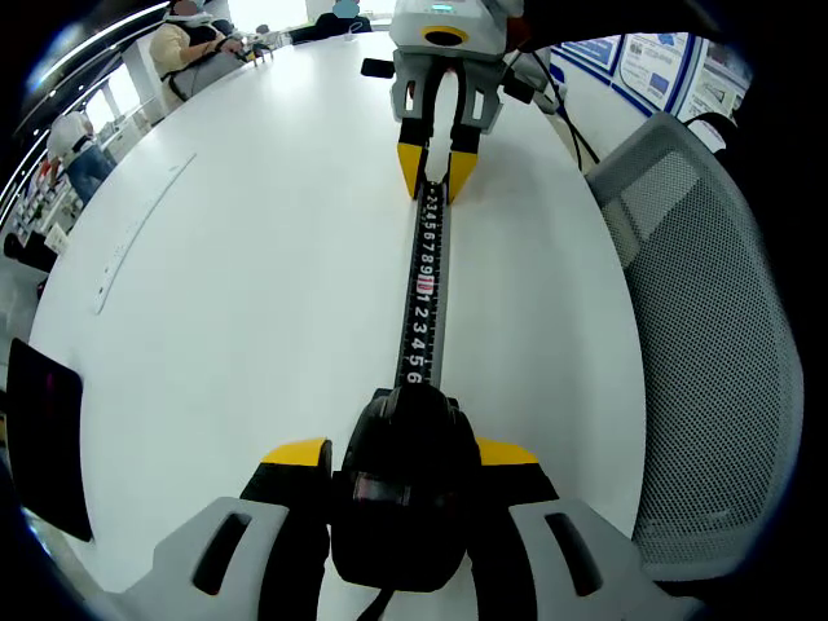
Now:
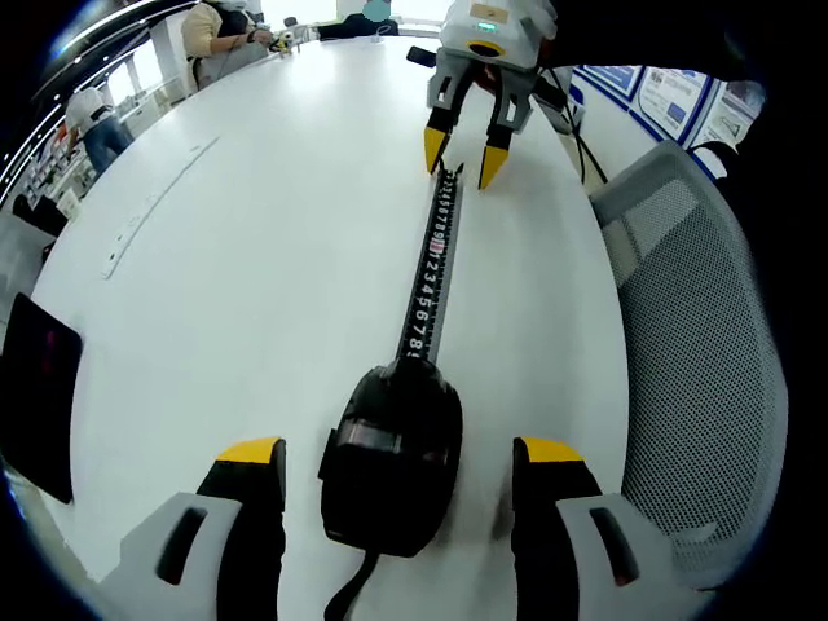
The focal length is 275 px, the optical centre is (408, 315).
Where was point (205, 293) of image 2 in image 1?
[196, 323]
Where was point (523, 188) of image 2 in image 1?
[515, 177]
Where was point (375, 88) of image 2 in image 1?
[352, 88]
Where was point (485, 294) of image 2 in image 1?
[487, 296]
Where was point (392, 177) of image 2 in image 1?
[377, 180]
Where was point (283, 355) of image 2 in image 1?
[282, 383]
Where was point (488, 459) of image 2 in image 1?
hidden
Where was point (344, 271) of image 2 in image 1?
[336, 286]
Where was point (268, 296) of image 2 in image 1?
[259, 322]
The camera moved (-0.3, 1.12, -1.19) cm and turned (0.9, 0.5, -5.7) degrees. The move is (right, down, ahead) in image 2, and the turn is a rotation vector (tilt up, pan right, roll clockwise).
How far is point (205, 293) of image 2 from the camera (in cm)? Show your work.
Same point in image 1: (196, 323)
Lens distortion: too large to triangulate
Estimated depth ≈ 18.8 cm
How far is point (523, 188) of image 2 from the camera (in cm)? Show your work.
Same point in image 1: (515, 177)
Lens distortion: too large to triangulate
Estimated depth ≈ 27.0 cm
